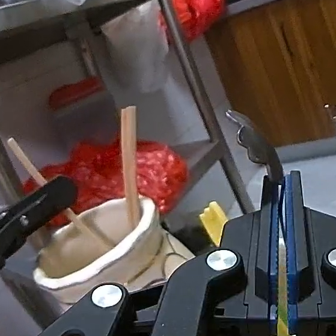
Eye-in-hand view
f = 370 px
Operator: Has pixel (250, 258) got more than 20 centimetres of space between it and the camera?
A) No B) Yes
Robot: A
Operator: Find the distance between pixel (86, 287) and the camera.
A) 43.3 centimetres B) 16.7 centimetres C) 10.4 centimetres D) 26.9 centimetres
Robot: B
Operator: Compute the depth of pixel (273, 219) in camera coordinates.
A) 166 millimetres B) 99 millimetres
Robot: B
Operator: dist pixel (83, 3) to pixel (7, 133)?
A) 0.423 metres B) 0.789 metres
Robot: A
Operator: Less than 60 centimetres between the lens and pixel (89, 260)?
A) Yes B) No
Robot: A
